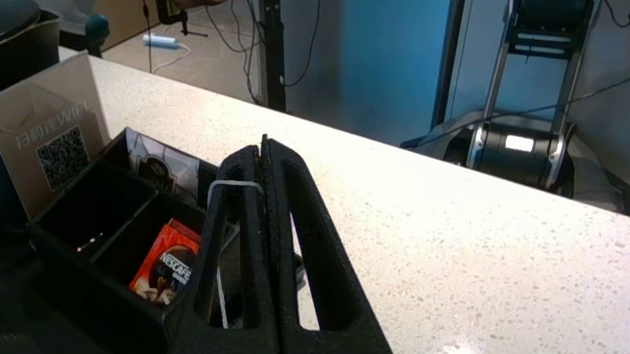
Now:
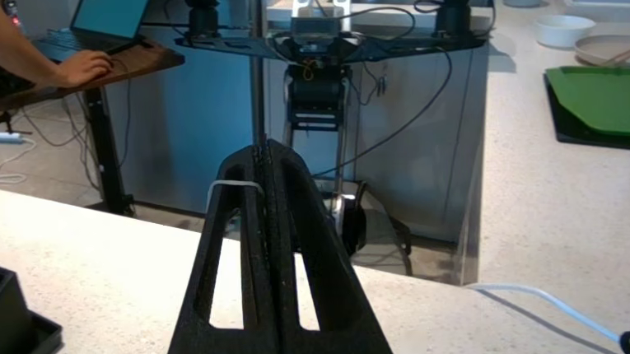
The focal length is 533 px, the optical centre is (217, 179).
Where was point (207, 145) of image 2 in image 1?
[382, 68]
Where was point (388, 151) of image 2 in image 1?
[619, 90]
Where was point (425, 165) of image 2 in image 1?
out of view
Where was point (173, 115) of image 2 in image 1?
[349, 28]
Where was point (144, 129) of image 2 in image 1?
[313, 42]
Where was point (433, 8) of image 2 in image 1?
out of view
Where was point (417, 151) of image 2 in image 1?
out of view
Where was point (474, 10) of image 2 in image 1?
out of view
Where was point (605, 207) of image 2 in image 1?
out of view
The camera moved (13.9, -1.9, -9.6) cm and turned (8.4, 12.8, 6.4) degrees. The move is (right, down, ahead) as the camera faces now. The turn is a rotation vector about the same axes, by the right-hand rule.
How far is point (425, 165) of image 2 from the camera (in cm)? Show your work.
In image 1: out of view, so can't triangulate
Depth by eye ≈ 154.9 cm
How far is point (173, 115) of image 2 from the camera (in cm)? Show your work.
In image 1: (349, 28)
Lens distortion: small
Corrected for the turn = (349, 28) rotated by (-8.4, -12.8, -6.4) degrees = (213, 106)
Parallax in x = 213 - 173 = 40 px
Pixels from centre = 213 - 217 = -4 px
Depth = (focal length * move right - pixels from centre * move ahead) / parallax = (533 * 13.9 - (-4) * (-9.6)) / 40 = (7408.7 - 38.4) / 40 = 7370.3 / 40 = 184.3 cm
